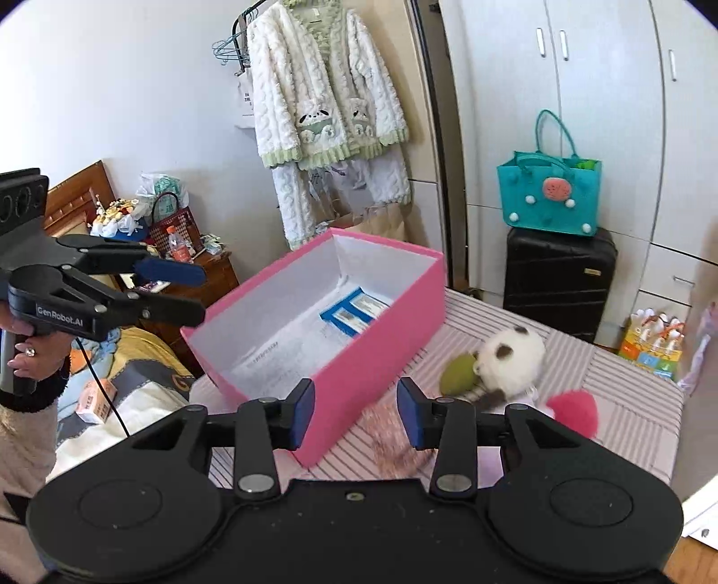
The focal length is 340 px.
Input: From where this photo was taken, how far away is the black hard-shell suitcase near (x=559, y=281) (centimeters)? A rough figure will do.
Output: 82 centimeters
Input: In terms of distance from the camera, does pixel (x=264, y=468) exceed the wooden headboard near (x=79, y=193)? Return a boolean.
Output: false
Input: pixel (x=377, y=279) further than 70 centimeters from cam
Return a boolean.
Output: false
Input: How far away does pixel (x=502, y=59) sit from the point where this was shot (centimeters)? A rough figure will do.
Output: 71 centimeters
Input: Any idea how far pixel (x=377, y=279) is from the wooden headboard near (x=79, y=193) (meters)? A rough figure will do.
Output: 1.24 meters
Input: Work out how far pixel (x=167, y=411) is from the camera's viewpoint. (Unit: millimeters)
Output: 701 millimeters
